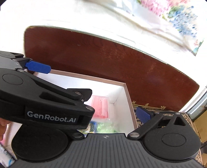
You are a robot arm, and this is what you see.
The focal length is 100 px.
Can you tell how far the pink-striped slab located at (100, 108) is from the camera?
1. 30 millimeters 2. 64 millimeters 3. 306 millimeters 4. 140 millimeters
3
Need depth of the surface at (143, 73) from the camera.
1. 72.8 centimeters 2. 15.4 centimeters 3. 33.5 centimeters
3
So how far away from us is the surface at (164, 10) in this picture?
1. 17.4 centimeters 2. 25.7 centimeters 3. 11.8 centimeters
1
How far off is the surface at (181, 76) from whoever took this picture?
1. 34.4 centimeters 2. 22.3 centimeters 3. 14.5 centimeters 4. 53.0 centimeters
1
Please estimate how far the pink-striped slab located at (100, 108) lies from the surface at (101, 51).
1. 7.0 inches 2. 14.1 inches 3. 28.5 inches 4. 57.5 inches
1
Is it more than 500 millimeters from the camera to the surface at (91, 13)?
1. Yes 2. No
2
